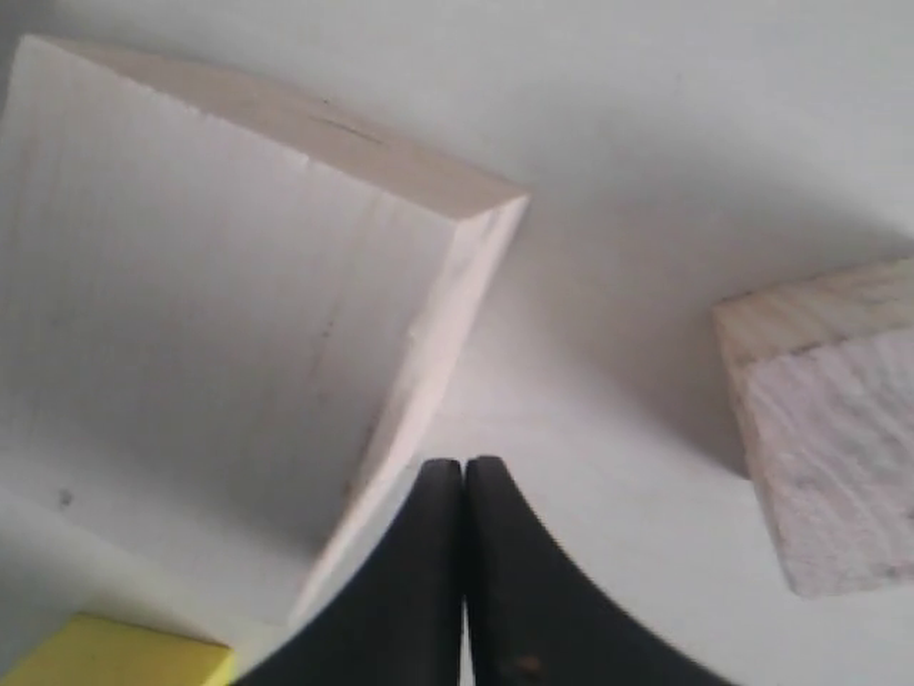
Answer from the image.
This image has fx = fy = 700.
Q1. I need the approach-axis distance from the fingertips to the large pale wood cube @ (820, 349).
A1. About 1.2 centimeters

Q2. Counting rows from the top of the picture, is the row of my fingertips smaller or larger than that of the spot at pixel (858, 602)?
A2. Smaller

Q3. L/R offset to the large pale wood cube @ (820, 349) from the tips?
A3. Right 6.2 centimeters

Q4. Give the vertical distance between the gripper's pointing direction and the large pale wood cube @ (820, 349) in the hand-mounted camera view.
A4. Up 2.5 centimeters

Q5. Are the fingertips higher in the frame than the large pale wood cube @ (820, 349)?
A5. No

